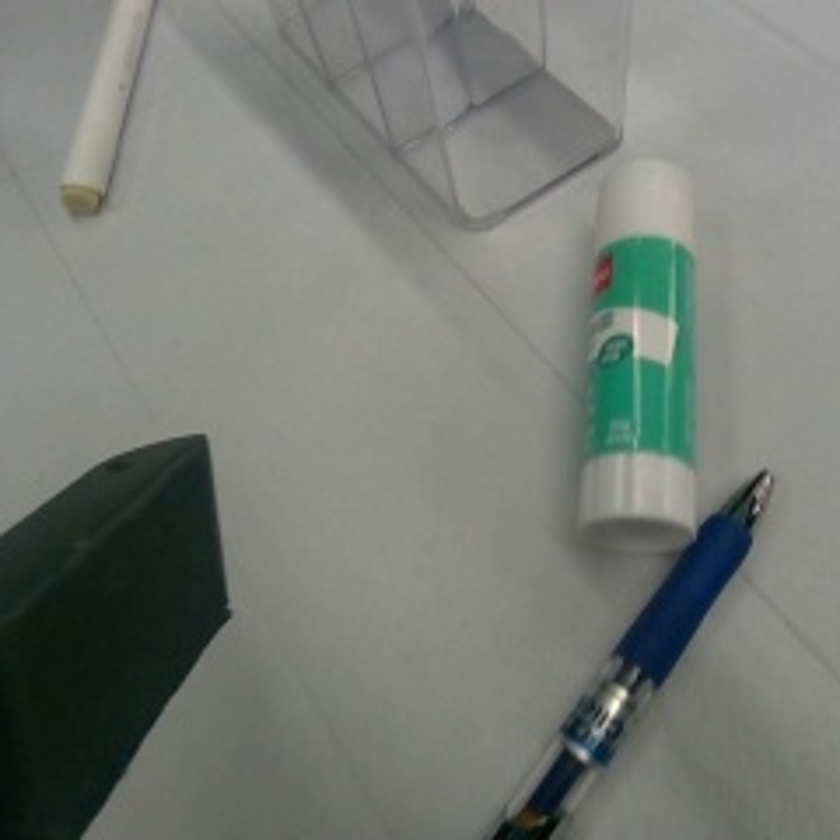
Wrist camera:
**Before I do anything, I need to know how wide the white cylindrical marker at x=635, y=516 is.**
2.3 cm

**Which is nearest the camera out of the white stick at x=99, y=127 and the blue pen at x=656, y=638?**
The blue pen

